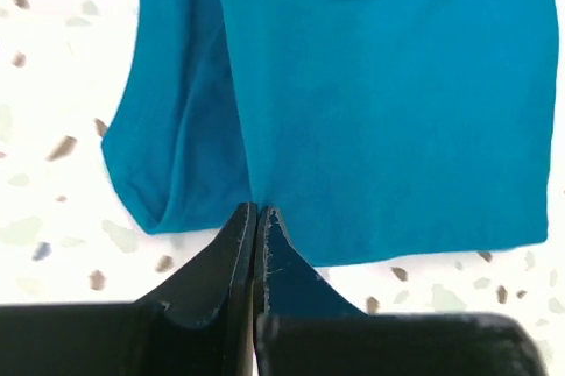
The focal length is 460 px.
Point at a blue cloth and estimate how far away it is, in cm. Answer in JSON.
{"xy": [347, 54], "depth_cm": 23.9}
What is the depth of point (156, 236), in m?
0.242
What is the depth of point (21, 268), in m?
0.232
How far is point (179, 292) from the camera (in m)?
0.079
